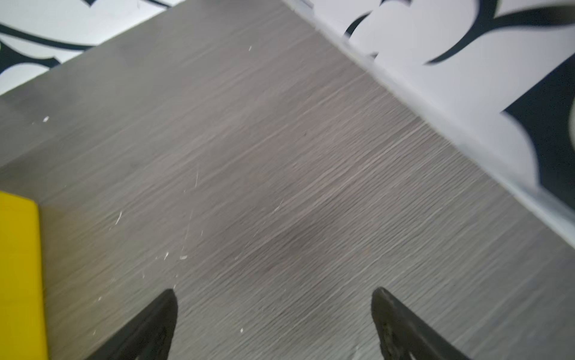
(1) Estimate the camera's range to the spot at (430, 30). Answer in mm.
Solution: 233 mm
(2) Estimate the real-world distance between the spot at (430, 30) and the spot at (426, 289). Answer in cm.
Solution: 26.0 cm
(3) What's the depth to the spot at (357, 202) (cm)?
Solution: 19.1 cm
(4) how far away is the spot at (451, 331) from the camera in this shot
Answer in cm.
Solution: 14.7 cm
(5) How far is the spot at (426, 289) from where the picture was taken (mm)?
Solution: 158 mm
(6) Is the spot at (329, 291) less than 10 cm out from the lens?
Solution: no
